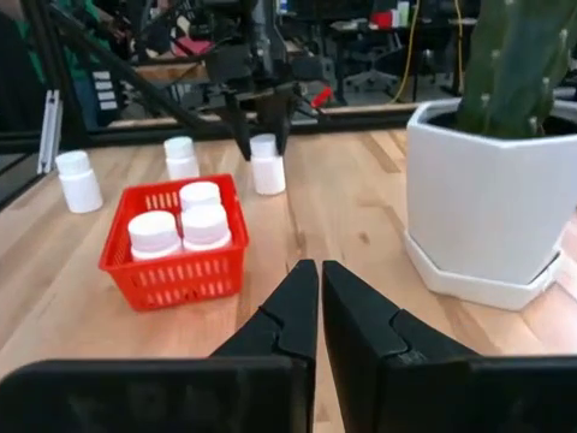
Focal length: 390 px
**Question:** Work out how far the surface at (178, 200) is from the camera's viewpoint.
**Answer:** 0.424 m

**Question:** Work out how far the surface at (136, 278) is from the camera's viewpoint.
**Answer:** 0.304 m

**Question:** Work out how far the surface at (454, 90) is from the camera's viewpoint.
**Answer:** 4.424 m

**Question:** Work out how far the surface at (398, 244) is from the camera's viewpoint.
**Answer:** 0.394 m

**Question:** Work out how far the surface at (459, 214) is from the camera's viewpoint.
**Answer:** 0.286 m

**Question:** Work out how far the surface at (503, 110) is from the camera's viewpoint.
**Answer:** 0.267 m

